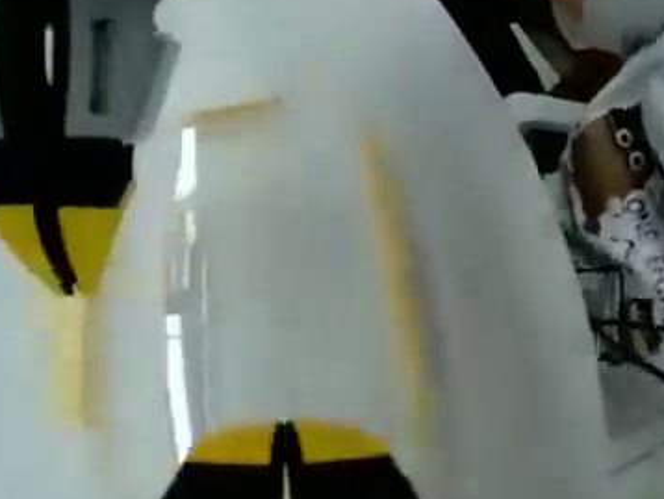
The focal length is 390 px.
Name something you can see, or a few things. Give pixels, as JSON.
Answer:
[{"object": "clear box", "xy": [290, 260]}]

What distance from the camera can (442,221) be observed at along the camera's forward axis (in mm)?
244

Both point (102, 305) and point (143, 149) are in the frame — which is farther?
point (143, 149)

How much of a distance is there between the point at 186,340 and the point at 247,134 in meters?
0.153

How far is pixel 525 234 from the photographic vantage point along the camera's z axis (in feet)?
0.787

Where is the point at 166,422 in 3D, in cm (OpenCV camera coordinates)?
(-9.3, 10.2, 19.7)

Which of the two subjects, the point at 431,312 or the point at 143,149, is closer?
the point at 431,312

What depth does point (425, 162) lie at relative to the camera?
0.262 m

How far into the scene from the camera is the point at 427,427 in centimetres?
19.7

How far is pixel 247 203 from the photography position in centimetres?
25.2

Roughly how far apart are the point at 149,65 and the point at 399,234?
0.182 metres

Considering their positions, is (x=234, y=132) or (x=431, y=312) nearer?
(x=431, y=312)

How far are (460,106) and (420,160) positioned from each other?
0.068 m

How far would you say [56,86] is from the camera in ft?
0.285

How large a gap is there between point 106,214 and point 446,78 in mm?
284

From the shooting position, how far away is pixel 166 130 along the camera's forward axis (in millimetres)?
280

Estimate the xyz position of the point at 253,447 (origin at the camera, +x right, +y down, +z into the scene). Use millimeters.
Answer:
(-19, 50, 88)

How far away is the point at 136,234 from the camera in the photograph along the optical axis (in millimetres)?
244
